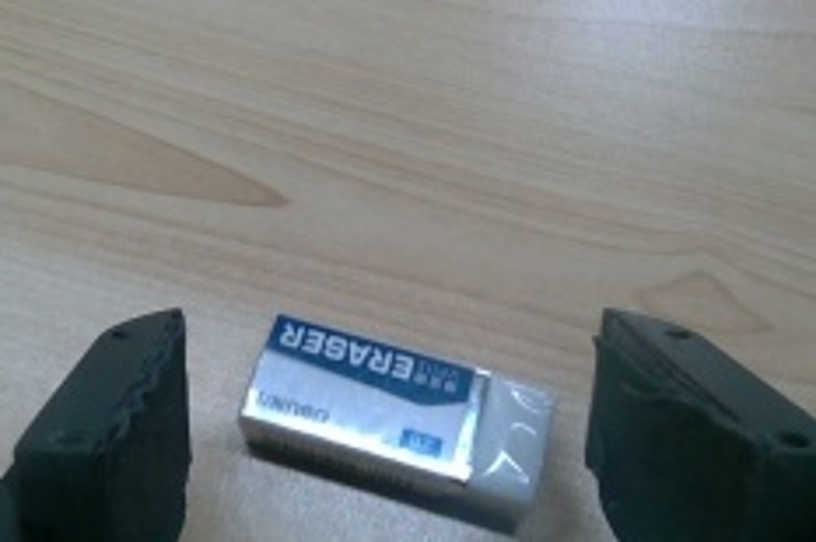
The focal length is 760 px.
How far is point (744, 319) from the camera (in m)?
0.13
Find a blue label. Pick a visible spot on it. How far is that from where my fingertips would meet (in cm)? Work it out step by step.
Where the fingertips would meet: pixel (384, 365), depth ≈ 11.2 cm
Blue label: pixel (383, 365), depth ≈ 11.1 cm
Forward = object depth − fingertip depth = 11.1 − 11.2 = -0.1 cm
Right of the fingertips ≈ 0.0 cm
Down from the fingertips ≈ 0.0 cm
Distance = √(forward² + right² + down²) = √((-0.1)² + 0.0² + 0.0²) = 0.1 cm
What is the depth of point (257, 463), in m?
0.12
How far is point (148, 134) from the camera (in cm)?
14.4
